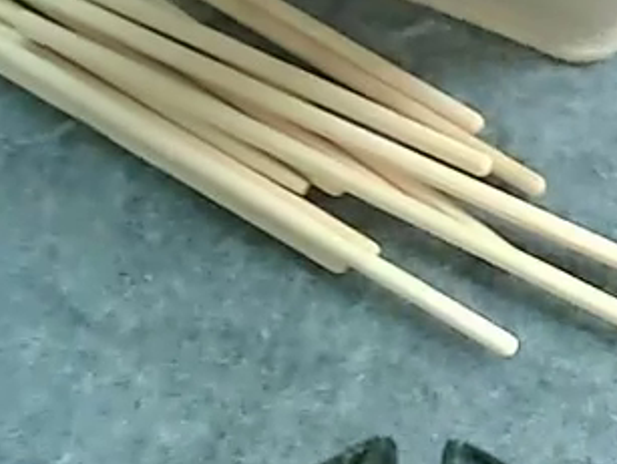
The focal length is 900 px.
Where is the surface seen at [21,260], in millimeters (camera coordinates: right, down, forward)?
(-69, 7, 235)

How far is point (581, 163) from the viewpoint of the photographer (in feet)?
0.731

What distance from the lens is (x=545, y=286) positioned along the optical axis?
0.213 meters

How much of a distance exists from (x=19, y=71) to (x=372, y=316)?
10.5 centimetres

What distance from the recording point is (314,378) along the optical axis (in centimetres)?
21.9

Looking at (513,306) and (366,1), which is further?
(366,1)

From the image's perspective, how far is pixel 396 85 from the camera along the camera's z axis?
22.8 cm

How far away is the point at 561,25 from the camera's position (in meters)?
0.220

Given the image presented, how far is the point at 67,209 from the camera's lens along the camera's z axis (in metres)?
0.237

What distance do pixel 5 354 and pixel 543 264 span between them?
131mm

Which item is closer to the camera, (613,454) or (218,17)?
(613,454)

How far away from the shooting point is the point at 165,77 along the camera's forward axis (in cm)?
23.6

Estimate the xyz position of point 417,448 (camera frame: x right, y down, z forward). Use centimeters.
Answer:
(2.5, 5.2, 21.2)

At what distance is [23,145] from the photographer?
0.242 m

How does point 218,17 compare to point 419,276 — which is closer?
point 419,276

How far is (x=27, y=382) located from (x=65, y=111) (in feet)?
0.222

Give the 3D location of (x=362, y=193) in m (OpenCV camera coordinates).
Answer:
(0.013, -0.009, 0.223)

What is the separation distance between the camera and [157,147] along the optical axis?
22.9cm

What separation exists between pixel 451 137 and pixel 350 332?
0.177ft

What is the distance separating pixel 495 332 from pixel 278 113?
0.076m

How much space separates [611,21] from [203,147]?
4.11 inches
